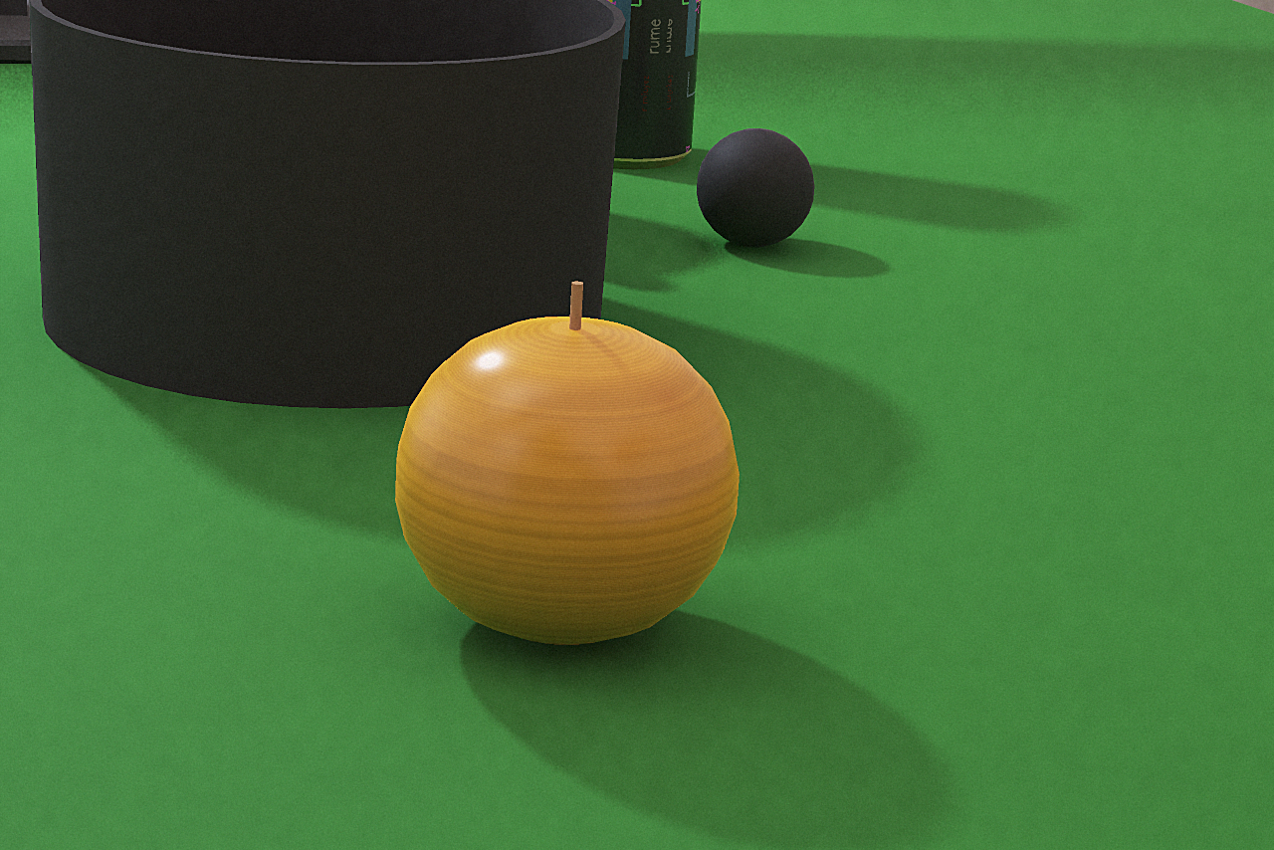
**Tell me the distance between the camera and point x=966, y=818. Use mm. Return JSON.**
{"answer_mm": 525}

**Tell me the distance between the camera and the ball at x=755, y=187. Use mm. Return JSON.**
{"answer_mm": 893}

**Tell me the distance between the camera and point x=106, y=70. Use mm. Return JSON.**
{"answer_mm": 719}

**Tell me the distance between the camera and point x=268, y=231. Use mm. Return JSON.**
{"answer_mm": 716}

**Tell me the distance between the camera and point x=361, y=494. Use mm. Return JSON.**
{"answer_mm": 673}

